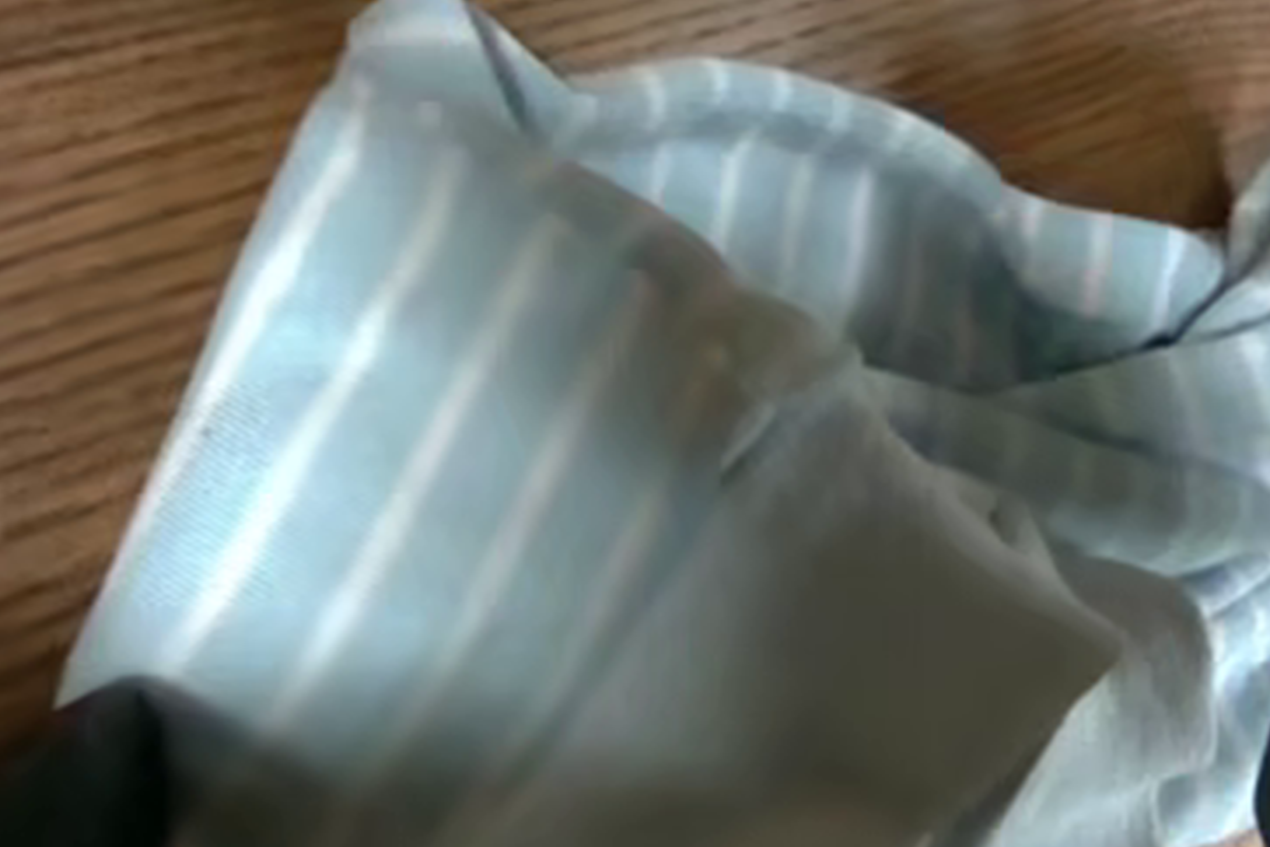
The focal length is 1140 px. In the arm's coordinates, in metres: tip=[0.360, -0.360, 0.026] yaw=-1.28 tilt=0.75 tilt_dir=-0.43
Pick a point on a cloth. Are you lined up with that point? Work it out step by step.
Cloth: at (746, 561)
Spot straight below the gripper: (706, 742)
Gap right in the picture: about 0.003 m
Gap up in the picture: about 0.015 m
Picture right, in the arm's axes = (cos(yaw), sin(yaw)) = (cos(-1.28), sin(-1.28)) = (0.287, -0.958)
Picture up, in the arm's axes = (-sin(yaw), cos(yaw)) = (0.958, 0.287)
Move = gap right * picture right + gap up * picture up = 0.003 * (0.287, -0.958) + 0.015 * (0.958, 0.287) = (0.015, 0.001) m
Target = tip + move = (0.360, -0.360) + (0.015, 0.001) = (0.375, -0.359) m
Length of the move = sqrt(0.015^2 + 0.001^2) = 0.015 m
Lined up (within 0.02 m)? 0.015 < 0.02, so yes
